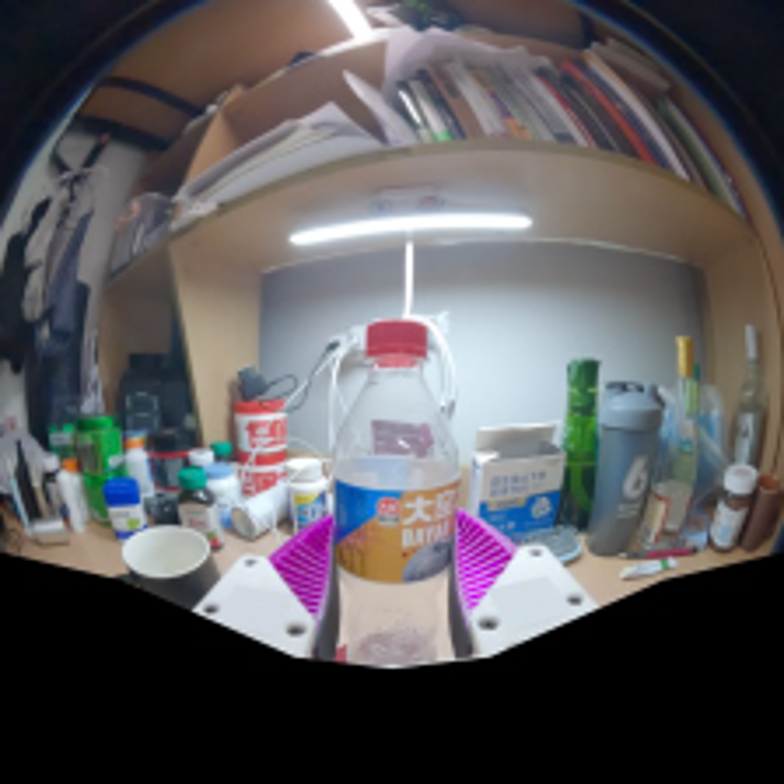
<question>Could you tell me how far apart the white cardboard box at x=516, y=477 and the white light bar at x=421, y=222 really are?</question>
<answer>I'd say 0.339 metres.</answer>
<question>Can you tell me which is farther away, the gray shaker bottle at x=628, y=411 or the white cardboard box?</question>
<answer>I'd go with the white cardboard box.</answer>
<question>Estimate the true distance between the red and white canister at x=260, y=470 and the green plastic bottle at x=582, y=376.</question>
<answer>Close to 0.550 metres.</answer>
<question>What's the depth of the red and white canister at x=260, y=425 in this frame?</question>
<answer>About 0.508 metres.</answer>
